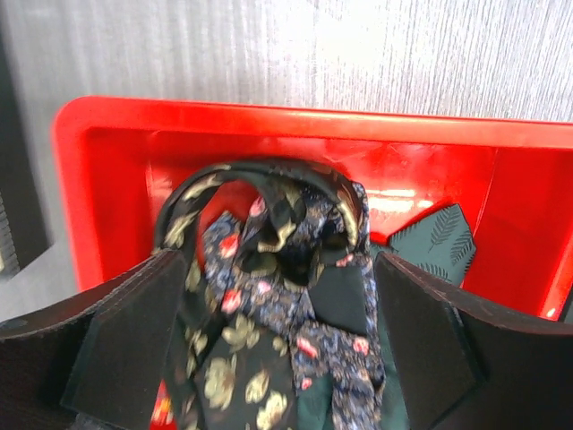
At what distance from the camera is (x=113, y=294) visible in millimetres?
96

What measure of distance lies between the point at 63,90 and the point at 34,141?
1.64 inches

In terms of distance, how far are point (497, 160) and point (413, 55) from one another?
0.099 meters

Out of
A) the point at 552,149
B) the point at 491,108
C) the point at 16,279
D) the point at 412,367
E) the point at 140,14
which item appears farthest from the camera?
the point at 16,279

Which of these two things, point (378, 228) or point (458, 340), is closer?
point (458, 340)

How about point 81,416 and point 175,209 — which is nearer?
point 81,416

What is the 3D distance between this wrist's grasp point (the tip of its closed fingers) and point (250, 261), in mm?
71

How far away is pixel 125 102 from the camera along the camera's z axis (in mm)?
159

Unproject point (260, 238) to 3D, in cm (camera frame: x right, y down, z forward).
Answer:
(-1.6, 1.3, 20.7)

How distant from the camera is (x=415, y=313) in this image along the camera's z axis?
0.353 ft

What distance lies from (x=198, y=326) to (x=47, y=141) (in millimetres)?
164

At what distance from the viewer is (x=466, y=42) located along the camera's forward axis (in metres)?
0.232

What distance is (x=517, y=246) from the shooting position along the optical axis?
239 millimetres

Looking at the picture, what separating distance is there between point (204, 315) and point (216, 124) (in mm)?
153

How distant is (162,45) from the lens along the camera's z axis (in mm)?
221

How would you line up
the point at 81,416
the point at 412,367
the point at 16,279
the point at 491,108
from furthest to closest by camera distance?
the point at 16,279, the point at 491,108, the point at 412,367, the point at 81,416

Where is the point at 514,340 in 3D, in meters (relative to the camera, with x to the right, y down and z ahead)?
(0.041, 0.022, 0.062)

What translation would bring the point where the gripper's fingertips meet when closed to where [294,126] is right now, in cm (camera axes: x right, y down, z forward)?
(0.7, -6.1, 1.9)

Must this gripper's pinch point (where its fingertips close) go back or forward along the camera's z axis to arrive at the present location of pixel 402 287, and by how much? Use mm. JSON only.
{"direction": "back", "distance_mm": 30}

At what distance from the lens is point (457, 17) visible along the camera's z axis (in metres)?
0.226

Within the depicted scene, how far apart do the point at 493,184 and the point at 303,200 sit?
153mm

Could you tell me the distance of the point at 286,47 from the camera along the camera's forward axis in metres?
0.226

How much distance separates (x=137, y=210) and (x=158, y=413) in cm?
15.0

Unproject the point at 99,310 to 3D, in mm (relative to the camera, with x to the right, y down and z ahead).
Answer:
(-46, 23, 85)

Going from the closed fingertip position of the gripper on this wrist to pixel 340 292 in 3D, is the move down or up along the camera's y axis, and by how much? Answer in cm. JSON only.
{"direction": "down", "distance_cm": 3.4}

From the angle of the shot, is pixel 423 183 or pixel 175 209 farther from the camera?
pixel 423 183

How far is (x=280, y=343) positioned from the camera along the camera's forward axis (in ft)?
0.936
